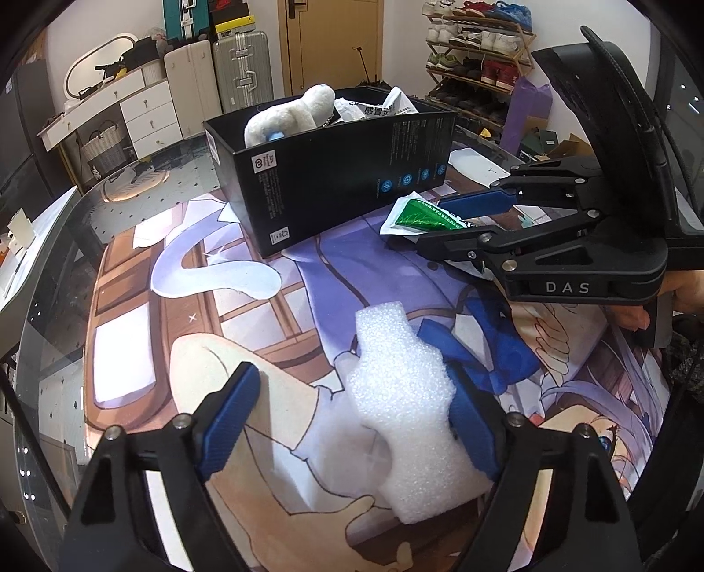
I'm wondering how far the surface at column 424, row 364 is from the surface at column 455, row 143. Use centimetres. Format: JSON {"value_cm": 31.5}
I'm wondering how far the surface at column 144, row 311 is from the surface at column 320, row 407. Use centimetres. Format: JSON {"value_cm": 13.1}
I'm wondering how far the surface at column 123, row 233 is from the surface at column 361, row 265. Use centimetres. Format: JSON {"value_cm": 23.7}
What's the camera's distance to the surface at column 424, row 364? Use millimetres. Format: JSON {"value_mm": 105}
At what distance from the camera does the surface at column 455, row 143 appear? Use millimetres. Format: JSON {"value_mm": 298}
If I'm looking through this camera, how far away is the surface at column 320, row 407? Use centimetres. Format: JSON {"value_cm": 11.0}
